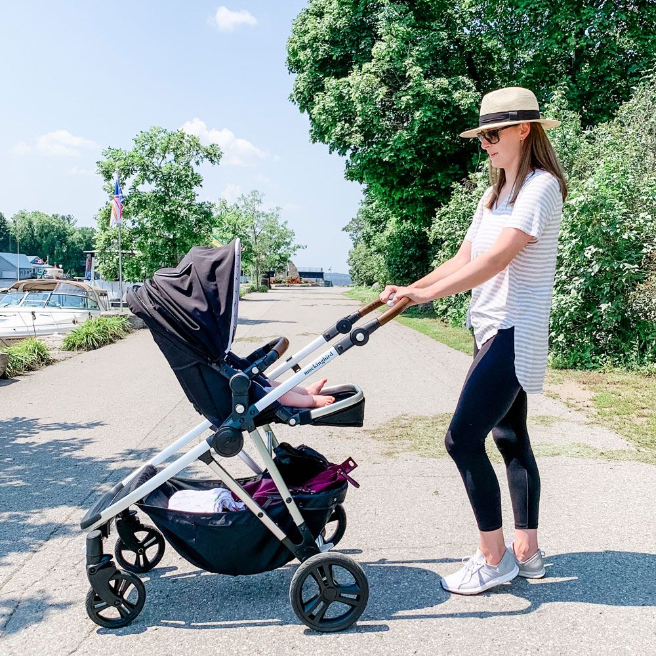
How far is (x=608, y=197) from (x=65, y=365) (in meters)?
9.43

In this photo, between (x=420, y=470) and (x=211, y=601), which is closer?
(x=211, y=601)

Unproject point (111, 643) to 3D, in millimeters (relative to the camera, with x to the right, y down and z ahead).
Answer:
(-928, 1352, 2715)

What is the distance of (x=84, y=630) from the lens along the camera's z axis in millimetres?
2822

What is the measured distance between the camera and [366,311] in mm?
2975

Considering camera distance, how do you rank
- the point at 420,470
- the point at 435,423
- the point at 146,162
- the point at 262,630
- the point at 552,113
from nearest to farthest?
the point at 262,630 < the point at 420,470 < the point at 435,423 < the point at 552,113 < the point at 146,162

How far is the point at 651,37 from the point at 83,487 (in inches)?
727

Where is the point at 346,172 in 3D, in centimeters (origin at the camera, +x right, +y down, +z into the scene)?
(65, -558, 2270)

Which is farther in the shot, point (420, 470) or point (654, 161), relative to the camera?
point (654, 161)

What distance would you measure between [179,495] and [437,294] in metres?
1.58

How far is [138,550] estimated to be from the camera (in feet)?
10.9

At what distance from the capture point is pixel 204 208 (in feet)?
68.6

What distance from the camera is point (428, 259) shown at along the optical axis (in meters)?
26.6

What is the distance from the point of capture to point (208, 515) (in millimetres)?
2920

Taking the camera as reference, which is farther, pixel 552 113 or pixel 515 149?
pixel 552 113

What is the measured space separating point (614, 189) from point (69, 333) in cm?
1120

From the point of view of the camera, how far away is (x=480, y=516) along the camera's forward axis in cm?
304

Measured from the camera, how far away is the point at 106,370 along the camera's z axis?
35.3ft

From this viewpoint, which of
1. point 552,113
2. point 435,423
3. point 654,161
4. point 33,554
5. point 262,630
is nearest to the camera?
point 262,630

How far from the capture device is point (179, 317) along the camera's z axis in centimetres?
284

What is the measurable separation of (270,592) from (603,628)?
5.09ft

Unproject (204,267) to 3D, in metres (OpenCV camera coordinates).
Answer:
(-0.59, -0.29, 3.02)

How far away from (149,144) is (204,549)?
19785mm
